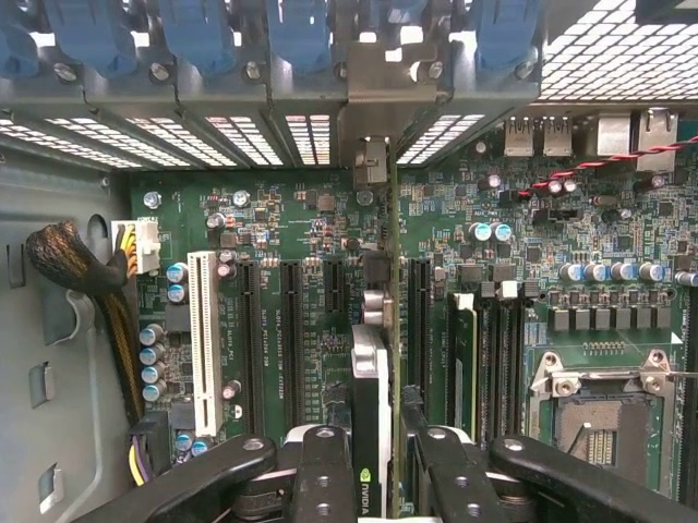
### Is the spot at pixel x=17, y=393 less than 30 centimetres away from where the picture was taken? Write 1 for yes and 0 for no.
1

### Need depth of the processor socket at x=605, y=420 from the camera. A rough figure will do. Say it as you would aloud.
twenty-two centimetres

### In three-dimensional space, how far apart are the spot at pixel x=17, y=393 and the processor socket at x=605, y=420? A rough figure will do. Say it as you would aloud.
twenty-five centimetres

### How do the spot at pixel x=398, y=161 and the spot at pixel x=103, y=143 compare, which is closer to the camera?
the spot at pixel x=103, y=143

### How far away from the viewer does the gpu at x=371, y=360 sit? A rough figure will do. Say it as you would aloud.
fourteen centimetres

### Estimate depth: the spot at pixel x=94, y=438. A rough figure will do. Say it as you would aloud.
eighteen centimetres

